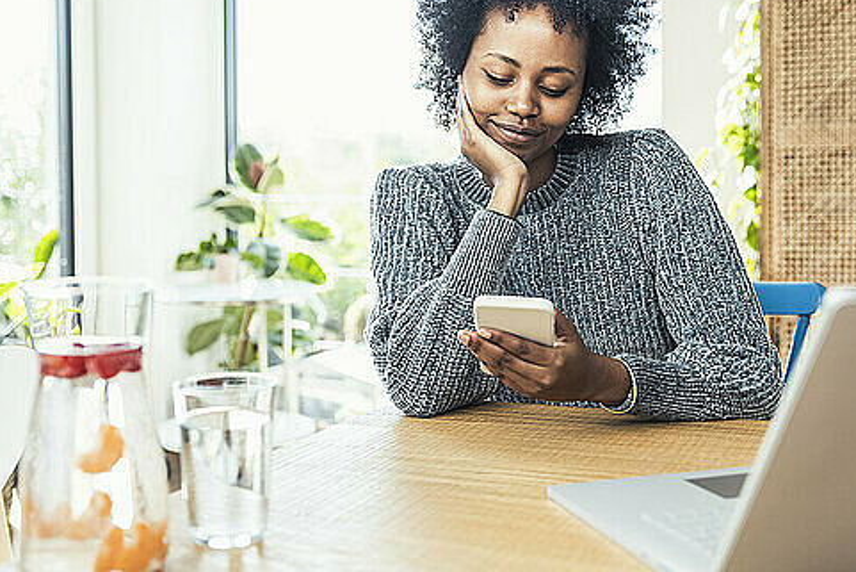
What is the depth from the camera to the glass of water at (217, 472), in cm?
84.2
